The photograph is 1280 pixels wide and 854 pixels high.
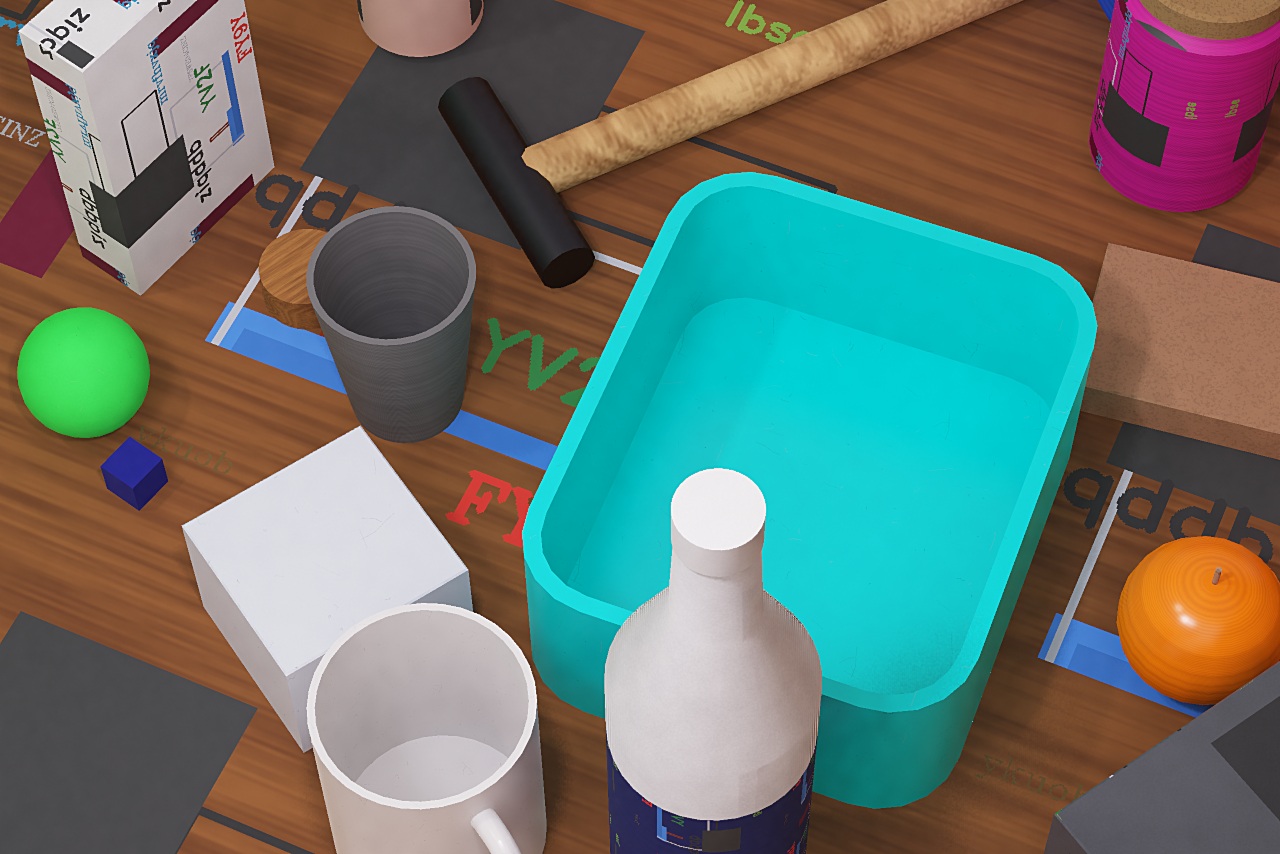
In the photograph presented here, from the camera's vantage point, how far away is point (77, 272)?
135.8cm

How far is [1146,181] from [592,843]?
0.403m

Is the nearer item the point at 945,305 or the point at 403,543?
the point at 403,543

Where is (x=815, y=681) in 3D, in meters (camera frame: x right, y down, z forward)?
(0.061, 0.088, 1.029)

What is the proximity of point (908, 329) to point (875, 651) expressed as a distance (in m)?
0.156

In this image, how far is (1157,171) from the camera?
1.343 metres

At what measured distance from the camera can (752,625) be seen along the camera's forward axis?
98.3 centimetres

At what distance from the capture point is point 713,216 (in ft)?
4.218

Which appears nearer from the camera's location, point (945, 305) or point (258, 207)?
point (945, 305)

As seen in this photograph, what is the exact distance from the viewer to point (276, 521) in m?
1.206

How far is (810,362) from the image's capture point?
1.325 metres

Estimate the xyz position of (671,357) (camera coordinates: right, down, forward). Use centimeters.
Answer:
(1.4, -3.1, 132.7)

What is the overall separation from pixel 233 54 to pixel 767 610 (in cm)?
44.0

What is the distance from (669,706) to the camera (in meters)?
1.005

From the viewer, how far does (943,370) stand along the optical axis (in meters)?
1.323

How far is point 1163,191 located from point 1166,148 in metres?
0.031

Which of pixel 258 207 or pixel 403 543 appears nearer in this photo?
pixel 403 543
